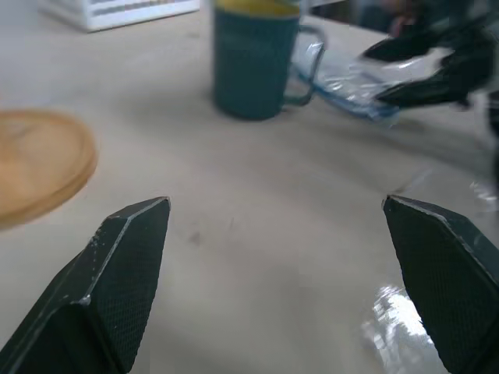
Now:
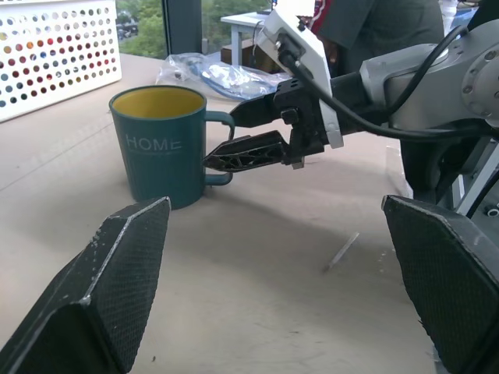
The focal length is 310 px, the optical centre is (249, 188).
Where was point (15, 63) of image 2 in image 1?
out of view
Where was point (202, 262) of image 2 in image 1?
[276, 163]
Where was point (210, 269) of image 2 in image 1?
[285, 170]
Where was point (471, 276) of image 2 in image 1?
on the gripper
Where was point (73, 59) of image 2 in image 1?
out of view
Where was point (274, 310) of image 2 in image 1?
[345, 213]
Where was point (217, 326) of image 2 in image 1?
[290, 214]
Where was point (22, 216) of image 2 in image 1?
[112, 103]
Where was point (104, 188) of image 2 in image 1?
[184, 93]
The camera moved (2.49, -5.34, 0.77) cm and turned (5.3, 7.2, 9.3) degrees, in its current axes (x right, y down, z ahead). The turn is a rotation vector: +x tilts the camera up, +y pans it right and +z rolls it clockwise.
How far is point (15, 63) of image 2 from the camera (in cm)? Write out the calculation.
Same point in image 1: out of view, so can't triangulate
Depth by eye ≈ 39.0 cm
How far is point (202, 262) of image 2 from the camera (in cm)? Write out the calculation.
Same point in image 1: (276, 163)
Lens distortion: small
Corrected for the turn = (276, 163) rotated by (-5.3, -7.2, -9.3) degrees = (235, 191)
Shift in y = 191 - 262 = -71 px
Pixels from centre = 191 - 188 = 3 px
Depth = (focal length * move down - pixels from centre * move ahead) / shift = (310 * (-5.34) - 3 * 0.77) / (-71) = (-1655.4 - 2.31) / (-71) = -1657.71 / (-71) = 23.3 cm
